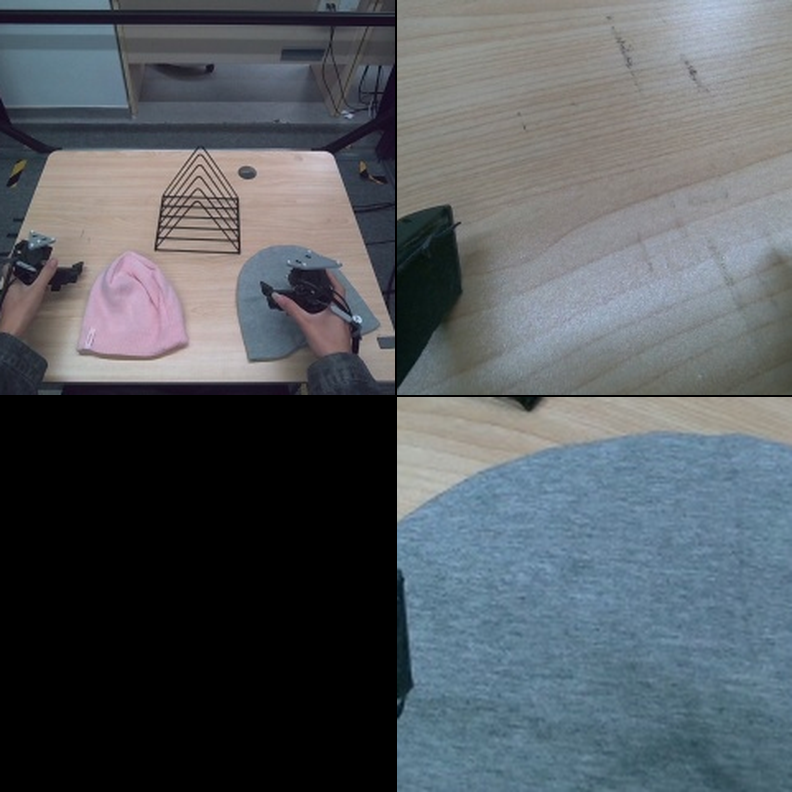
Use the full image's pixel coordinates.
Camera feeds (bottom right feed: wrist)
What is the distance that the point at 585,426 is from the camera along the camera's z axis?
18.3cm

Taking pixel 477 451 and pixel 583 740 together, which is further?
pixel 477 451

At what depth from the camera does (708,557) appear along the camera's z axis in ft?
0.509

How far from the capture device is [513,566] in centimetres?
15.1

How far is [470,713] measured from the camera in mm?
133

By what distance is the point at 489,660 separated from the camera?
0.139 metres

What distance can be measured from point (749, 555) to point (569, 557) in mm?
53

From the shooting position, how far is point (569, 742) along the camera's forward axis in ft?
0.430

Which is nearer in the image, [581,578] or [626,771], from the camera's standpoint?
[626,771]

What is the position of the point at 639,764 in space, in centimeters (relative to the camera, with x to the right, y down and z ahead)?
(1.0, 4.1, 13.0)

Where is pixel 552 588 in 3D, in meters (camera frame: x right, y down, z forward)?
(-0.012, -0.002, 0.149)

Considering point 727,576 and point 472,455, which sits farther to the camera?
point 472,455

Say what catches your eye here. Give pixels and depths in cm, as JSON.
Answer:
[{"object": "grey cloth", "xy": [626, 639], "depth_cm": 14.3}]

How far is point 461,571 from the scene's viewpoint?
149mm

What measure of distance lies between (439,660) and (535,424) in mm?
92

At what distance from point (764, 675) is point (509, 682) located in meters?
0.066

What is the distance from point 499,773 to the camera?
0.417 feet

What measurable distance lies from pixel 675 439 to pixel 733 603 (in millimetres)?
60
